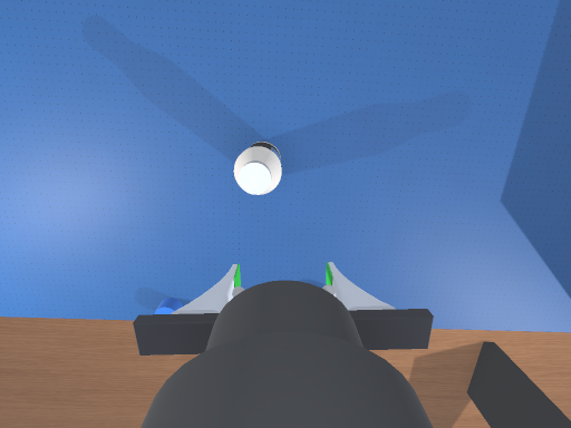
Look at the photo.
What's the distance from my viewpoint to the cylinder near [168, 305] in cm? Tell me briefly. About 42.5 centimetres.
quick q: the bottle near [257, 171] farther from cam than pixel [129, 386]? No.
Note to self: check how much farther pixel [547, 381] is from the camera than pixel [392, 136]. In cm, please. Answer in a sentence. Pixel [547, 381] sits 100.1 centimetres further back.
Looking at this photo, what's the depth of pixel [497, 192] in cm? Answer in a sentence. The depth is 40.0 centimetres.
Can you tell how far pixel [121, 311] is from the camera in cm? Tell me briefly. Maybe 45.0 centimetres.
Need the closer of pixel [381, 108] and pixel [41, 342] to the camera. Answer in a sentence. Pixel [381, 108] is closest.
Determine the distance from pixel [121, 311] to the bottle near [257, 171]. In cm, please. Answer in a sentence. The distance is about 35.9 centimetres.
